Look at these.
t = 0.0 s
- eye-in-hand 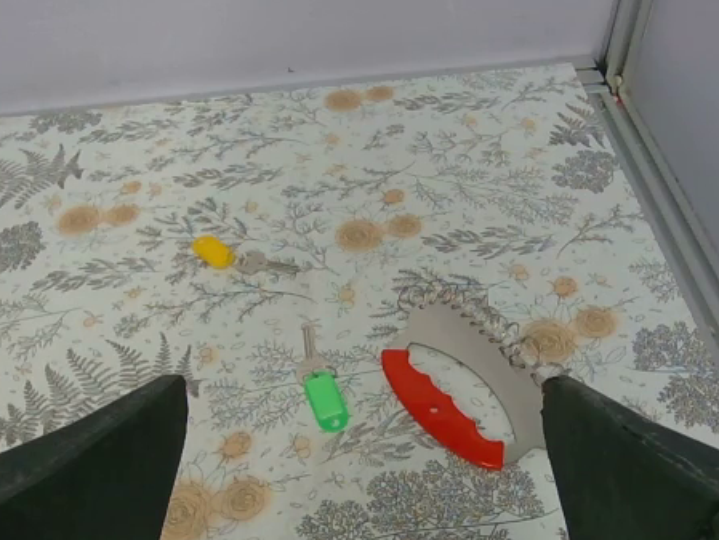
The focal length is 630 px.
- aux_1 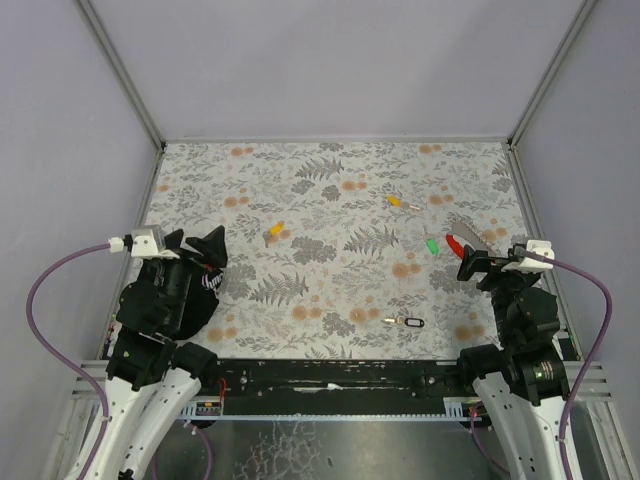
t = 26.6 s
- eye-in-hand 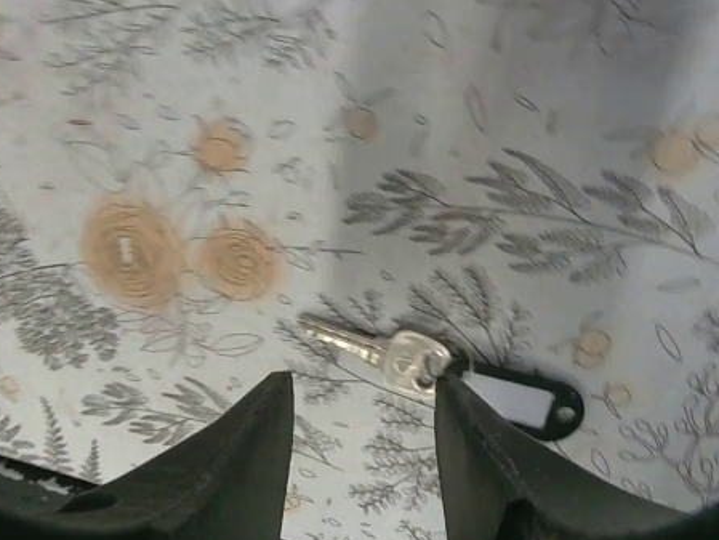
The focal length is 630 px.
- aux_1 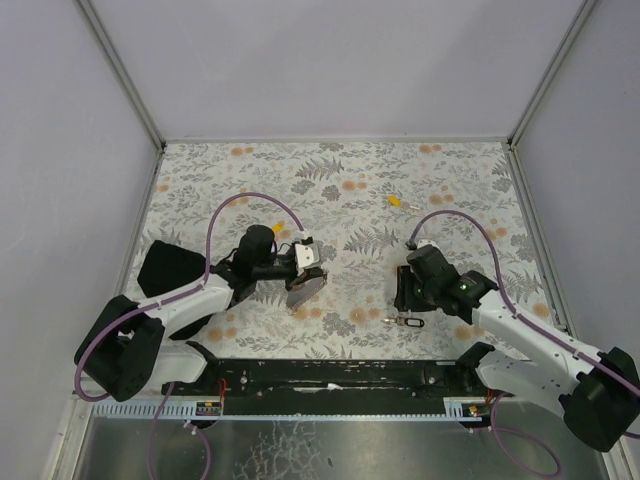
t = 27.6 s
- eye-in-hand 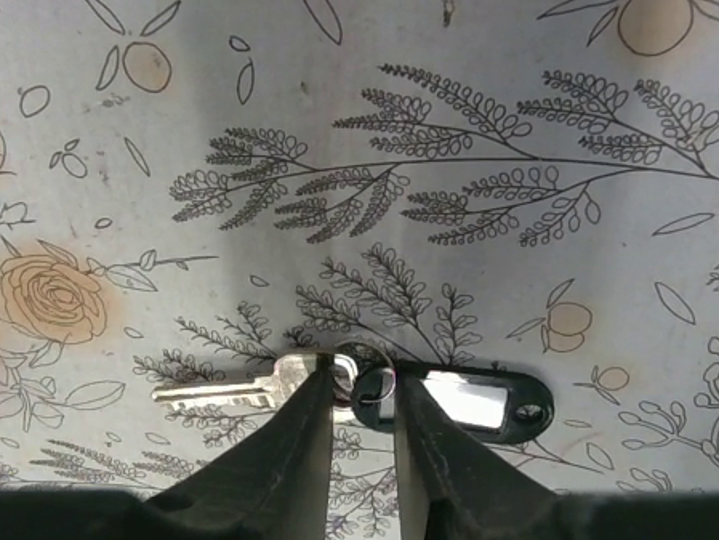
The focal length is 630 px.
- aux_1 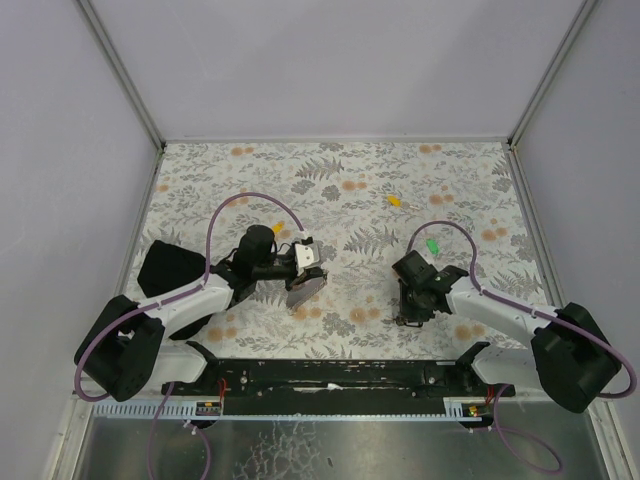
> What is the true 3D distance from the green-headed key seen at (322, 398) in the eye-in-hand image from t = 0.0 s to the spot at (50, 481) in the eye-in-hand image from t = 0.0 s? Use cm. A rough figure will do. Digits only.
35
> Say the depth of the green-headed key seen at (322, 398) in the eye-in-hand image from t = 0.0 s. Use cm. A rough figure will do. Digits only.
43
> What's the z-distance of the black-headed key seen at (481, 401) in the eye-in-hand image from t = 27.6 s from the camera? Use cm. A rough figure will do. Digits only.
15
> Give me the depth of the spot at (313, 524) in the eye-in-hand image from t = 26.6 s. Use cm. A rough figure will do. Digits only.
24
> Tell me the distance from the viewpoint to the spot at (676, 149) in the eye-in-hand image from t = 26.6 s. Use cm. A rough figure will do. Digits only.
17
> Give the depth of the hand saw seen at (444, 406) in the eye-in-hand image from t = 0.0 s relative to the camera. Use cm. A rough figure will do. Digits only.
42
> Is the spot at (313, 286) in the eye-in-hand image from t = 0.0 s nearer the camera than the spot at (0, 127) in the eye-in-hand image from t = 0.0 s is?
Yes
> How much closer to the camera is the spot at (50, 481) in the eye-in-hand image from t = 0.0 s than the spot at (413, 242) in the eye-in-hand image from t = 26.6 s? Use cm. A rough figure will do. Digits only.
11
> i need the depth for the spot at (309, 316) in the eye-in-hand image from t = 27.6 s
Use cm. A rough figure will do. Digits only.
14
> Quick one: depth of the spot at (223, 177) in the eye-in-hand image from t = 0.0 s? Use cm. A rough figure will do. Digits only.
60
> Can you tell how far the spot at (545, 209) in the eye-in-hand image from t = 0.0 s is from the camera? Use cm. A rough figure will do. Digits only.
54
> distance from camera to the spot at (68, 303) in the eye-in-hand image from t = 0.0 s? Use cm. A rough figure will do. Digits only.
51
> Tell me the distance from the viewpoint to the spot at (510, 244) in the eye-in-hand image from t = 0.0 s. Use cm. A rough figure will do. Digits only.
52
